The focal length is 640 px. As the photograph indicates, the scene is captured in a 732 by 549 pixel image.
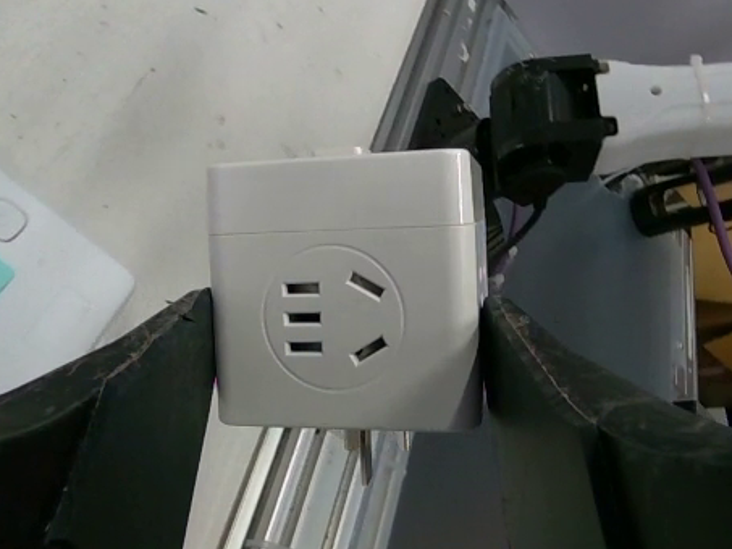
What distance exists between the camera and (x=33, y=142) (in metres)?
0.30

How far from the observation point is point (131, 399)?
9.5 centimetres

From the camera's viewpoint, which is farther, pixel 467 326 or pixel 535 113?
pixel 535 113

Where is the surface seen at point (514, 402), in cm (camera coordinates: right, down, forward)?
(2.7, 2.3, 11.5)

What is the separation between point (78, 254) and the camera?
0.904ft

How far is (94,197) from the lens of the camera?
0.32 meters

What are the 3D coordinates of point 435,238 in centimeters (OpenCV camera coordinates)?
(1.4, -0.7, 12.9)

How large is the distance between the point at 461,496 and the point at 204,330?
0.37 metres

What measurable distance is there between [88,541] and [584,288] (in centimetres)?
65.3

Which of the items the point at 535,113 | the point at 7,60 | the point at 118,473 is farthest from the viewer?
the point at 535,113

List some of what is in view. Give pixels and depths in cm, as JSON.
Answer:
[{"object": "white cube adapter plug", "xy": [346, 289], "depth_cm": 13.4}]

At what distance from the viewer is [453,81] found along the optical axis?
57.9 cm

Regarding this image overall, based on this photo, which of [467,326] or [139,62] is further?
[139,62]

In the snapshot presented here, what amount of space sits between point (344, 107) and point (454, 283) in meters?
0.36

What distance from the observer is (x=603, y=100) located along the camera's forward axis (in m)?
0.40

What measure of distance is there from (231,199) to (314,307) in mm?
30

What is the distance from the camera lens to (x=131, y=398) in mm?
95

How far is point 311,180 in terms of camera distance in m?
0.13
